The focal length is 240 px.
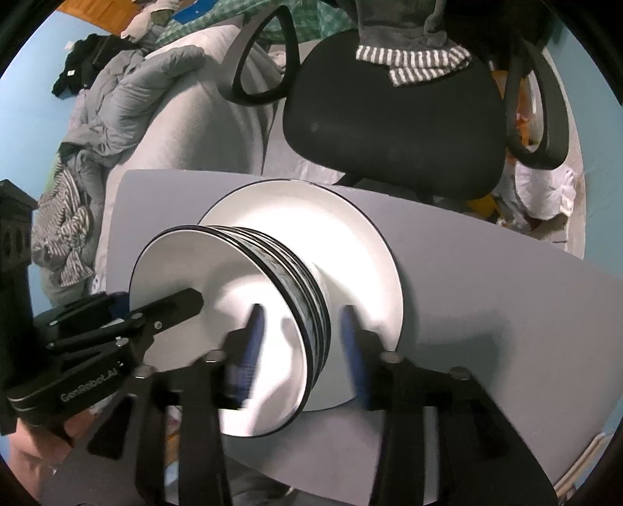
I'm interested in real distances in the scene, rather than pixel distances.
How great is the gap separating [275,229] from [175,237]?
8.0 cm

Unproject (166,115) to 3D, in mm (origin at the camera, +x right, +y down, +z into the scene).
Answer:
(-460, -463, 618)

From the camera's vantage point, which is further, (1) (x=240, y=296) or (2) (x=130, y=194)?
(2) (x=130, y=194)

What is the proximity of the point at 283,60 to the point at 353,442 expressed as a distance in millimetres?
1400

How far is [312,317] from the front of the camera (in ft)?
0.306

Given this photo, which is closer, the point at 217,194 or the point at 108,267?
the point at 217,194

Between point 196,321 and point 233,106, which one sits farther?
point 233,106

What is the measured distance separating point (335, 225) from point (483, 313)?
143mm

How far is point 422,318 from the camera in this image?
169mm

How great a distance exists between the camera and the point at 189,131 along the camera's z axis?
2.111ft

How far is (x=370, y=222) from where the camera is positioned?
133 millimetres

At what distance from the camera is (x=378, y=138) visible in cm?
38.8

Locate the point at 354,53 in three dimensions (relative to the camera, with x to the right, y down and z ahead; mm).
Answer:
(116, -443, 390)

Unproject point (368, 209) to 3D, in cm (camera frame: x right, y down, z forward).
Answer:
(5.3, -3.4, 18.4)

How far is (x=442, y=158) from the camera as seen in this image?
348 mm

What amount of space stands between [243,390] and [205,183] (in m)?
0.224

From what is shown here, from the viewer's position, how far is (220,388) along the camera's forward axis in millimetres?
71

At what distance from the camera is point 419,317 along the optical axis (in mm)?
170

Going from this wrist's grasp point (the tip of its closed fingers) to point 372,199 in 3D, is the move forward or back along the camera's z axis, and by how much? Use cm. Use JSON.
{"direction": "forward", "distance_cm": 5.3}

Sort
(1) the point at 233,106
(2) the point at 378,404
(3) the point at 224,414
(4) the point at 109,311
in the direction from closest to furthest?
(2) the point at 378,404
(3) the point at 224,414
(4) the point at 109,311
(1) the point at 233,106

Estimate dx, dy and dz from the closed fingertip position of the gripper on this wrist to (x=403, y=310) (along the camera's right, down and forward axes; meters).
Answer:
(0.058, -0.003, 0.000)

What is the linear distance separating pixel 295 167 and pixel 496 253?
0.890 meters

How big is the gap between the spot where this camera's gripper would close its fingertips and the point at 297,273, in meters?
0.039

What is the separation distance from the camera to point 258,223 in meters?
0.172

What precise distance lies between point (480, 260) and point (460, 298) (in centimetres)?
3.5

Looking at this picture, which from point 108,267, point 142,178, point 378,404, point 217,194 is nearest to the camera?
point 378,404

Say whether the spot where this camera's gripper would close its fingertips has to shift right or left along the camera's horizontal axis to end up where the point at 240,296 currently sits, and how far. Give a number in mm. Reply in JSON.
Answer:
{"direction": "left", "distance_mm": 39}
